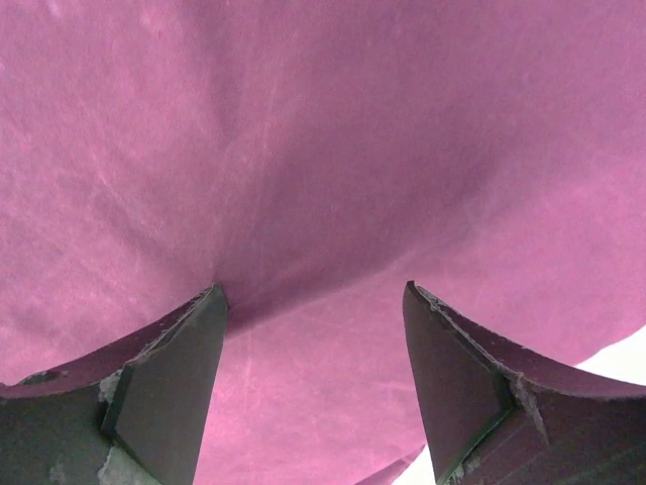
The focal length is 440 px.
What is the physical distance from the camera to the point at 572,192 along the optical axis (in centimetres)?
16.5

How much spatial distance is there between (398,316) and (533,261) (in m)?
0.062

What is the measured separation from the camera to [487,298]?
0.191 metres

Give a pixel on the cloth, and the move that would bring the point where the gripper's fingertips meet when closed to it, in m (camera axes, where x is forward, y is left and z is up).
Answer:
[314,152], offset (-0.024, -0.002, 0.043)

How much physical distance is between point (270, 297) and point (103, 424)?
0.092 metres

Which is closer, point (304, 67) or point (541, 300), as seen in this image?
point (304, 67)

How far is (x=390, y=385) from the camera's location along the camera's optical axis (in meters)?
0.213

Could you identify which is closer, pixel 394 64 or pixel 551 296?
pixel 394 64

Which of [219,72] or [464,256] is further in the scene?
[464,256]

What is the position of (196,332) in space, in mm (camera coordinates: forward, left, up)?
(114, 33, -24)

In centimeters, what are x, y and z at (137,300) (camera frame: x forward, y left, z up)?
(14.0, 6.0, -1.9)

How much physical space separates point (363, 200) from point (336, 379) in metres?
0.094

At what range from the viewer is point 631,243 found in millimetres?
195

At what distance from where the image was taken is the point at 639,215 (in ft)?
0.606

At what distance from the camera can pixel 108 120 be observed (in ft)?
0.345

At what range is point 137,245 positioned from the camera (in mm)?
128

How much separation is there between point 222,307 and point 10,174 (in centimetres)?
7.0

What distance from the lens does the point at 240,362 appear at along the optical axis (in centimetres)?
17.2
